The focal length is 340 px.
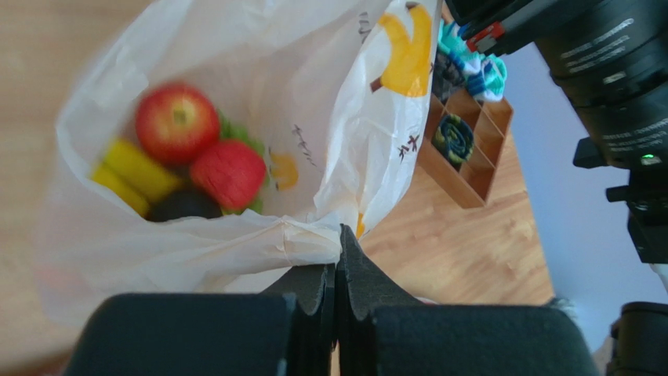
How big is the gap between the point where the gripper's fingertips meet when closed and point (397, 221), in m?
0.410

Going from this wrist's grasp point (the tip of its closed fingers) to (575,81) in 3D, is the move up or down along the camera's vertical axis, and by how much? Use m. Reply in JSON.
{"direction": "up", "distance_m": 0.081}

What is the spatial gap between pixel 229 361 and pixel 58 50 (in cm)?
43.1

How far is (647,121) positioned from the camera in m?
0.182

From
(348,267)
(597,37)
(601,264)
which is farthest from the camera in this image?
(601,264)

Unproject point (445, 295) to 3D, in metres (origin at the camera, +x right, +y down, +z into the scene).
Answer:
(0.183, 0.181, 0.583)

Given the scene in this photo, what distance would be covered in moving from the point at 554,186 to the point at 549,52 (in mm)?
693

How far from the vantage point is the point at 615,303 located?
0.764 meters

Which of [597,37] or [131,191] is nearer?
[597,37]

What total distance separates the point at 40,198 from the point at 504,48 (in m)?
0.391

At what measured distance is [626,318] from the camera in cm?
38.2

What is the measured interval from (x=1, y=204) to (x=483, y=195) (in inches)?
25.54

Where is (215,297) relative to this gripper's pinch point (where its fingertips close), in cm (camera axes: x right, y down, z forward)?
(-1.1, -0.8, -11.6)

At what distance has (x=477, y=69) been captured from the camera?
591 millimetres

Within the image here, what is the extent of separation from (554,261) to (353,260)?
0.907m

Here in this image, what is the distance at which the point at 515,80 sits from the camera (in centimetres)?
77.6

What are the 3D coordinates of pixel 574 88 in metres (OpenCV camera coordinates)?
(0.137, -0.060, 0.196)

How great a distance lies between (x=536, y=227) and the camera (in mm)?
803

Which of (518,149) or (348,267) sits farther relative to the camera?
(518,149)

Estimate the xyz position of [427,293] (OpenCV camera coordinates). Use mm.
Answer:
(146, 169, 559)

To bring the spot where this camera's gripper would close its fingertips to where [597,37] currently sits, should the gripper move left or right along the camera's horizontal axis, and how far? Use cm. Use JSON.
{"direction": "right", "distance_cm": 13.1}

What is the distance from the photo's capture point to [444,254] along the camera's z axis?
0.598 m

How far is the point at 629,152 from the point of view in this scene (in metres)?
0.198

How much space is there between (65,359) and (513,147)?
33.83 inches

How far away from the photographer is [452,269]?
60.3cm

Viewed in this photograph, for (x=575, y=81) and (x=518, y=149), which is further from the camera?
(x=518, y=149)

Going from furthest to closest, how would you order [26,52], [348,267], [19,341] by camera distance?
[26,52]
[19,341]
[348,267]
